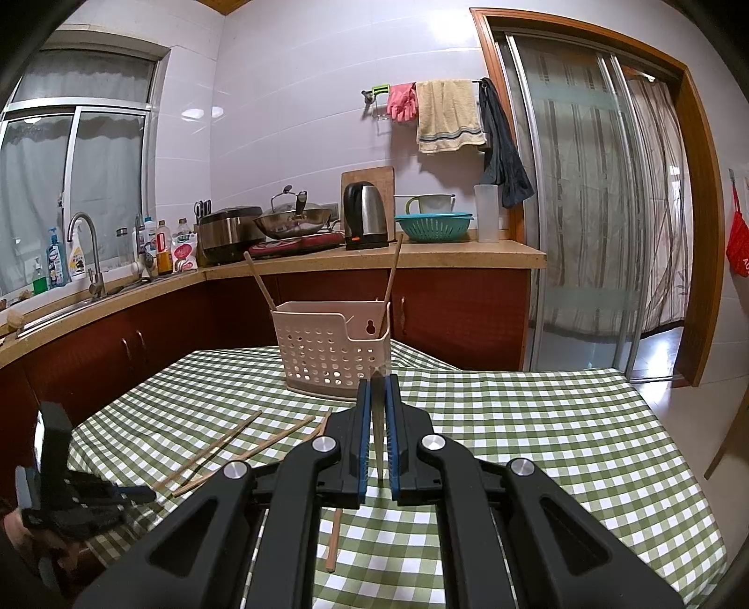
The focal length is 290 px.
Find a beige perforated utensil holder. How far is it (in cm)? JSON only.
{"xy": [328, 347], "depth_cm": 42.0}
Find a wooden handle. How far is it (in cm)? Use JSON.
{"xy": [261, 284], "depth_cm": 41.6}
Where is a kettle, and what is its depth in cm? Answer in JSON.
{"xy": [363, 202], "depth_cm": 87.4}
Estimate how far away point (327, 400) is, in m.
0.447
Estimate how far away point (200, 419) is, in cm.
38.8
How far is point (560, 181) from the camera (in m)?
1.175
